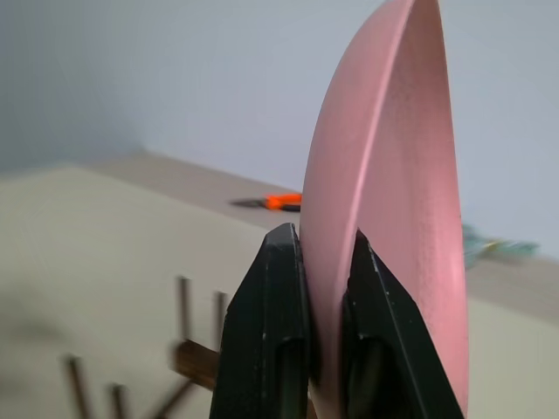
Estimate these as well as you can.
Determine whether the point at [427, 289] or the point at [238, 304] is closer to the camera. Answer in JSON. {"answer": "point at [238, 304]"}
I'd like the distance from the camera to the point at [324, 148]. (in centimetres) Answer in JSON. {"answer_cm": 7.4}
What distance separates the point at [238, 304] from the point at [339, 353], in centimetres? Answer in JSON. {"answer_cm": 2.1}
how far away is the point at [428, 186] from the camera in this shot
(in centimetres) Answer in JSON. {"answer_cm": 20.1}
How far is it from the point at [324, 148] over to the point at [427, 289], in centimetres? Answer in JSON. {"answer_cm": 16.2}
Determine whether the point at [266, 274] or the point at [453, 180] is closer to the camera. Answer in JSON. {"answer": "point at [266, 274]"}
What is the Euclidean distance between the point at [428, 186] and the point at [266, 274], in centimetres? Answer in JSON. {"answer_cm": 16.4}
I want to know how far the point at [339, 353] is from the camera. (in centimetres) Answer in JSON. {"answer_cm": 6.3}
